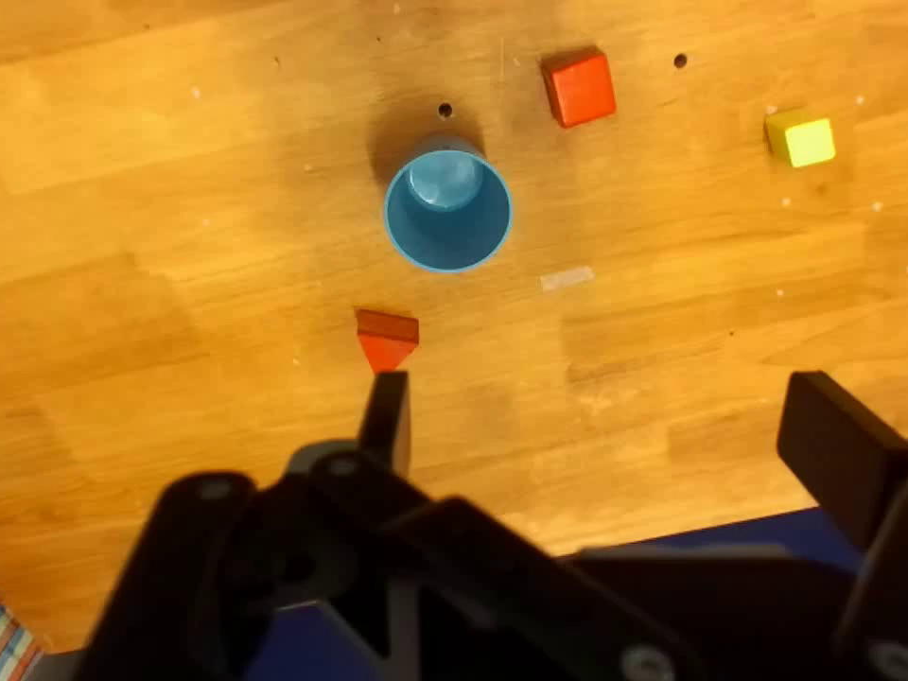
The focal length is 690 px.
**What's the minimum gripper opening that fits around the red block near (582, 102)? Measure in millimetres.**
42 mm

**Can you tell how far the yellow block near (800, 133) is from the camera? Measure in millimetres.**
489 mm

